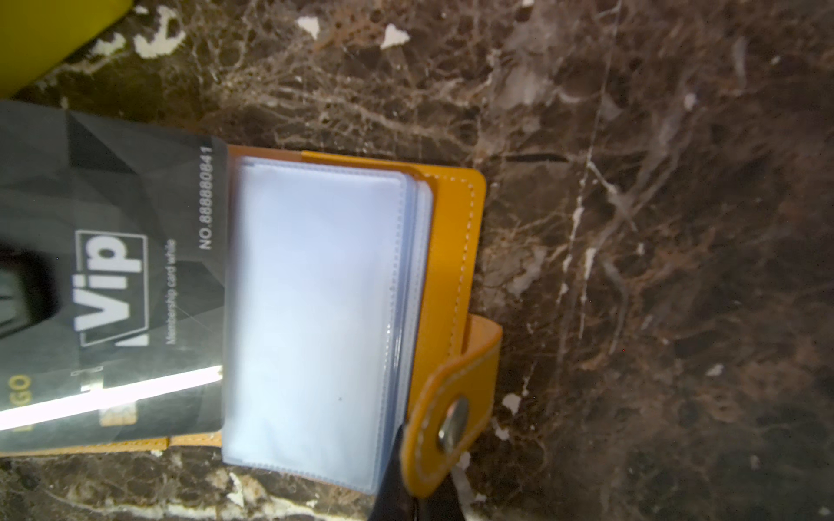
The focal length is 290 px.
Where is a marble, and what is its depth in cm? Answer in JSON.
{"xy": [638, 120], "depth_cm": 7.9}
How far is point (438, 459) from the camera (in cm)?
6.8
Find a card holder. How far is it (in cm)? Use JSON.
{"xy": [328, 226], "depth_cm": 8.6}
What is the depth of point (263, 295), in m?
0.091
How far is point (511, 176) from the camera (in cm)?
8.7
